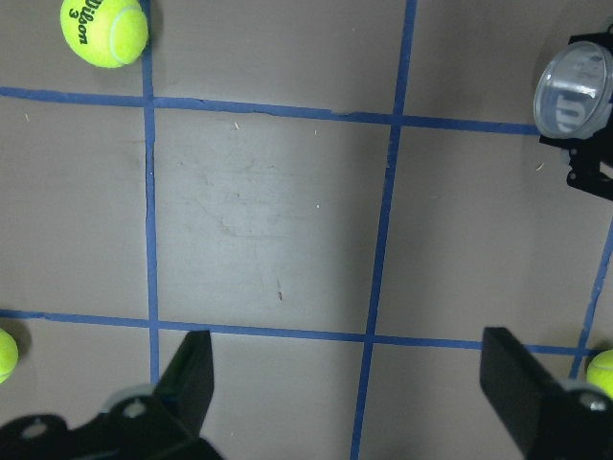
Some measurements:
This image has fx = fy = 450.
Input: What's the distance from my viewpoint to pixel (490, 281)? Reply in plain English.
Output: Pixel (490, 281) appears at a camera distance of 47.7 cm.
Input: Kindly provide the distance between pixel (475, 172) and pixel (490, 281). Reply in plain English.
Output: The distance separating pixel (475, 172) and pixel (490, 281) is roughly 12.1 cm.
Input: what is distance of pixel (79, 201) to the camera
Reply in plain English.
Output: From the look of it, pixel (79, 201) is 45.0 cm from the camera.
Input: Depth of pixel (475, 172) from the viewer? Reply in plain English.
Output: The distance from the camera to pixel (475, 172) is 44.3 cm.
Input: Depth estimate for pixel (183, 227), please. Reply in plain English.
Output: From where the picture was taken, pixel (183, 227) is about 45.8 cm away.
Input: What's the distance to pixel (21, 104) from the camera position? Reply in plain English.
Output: Measured from the camera, pixel (21, 104) is 42.2 cm away.
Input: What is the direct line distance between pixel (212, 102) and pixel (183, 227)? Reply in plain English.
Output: The distance separating pixel (212, 102) and pixel (183, 227) is roughly 12.9 cm.
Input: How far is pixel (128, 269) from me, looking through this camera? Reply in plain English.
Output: From the lens, pixel (128, 269) is about 47.2 cm away.
